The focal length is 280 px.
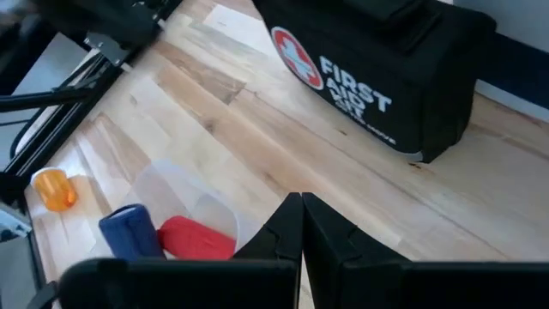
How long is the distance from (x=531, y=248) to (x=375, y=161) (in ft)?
0.407

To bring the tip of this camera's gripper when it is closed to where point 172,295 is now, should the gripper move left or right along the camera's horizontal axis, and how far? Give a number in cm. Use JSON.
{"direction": "left", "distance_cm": 2.4}

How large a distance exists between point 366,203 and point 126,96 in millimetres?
454

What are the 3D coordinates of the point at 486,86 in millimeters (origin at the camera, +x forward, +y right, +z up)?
(225, 172, 57)

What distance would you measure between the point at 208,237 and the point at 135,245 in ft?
0.212

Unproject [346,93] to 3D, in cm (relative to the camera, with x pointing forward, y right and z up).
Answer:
(20.6, 5.2, 4.7)

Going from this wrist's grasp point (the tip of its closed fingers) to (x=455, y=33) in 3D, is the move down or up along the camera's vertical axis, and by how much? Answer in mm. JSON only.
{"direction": "up", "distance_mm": 80}

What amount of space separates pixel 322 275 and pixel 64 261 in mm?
475

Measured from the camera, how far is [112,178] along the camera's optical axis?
1.395 feet

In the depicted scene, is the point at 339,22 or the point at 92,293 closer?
the point at 92,293

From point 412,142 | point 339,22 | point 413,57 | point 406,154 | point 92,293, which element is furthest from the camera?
point 406,154

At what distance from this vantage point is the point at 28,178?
1.733ft

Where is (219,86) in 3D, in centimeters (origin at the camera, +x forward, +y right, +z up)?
(39.9, -8.1, 10.0)

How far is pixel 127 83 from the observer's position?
51.3 centimetres

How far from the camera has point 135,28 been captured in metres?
0.221

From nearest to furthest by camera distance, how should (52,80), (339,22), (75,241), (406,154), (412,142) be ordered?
(339,22)
(412,142)
(406,154)
(75,241)
(52,80)

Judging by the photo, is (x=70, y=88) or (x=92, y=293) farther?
(x=70, y=88)

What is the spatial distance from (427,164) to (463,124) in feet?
0.146

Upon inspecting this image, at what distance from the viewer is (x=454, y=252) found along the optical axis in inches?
8.26

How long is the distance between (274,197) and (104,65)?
45.9cm

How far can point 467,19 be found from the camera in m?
0.139

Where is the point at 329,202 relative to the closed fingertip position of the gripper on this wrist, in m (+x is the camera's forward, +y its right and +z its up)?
(0.157, 0.041, -0.026)

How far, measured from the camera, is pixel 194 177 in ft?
1.162

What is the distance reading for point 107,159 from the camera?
1.476ft

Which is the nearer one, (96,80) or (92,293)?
(92,293)

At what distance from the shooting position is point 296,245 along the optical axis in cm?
6.5

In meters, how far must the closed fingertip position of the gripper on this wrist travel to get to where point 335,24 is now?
0.120
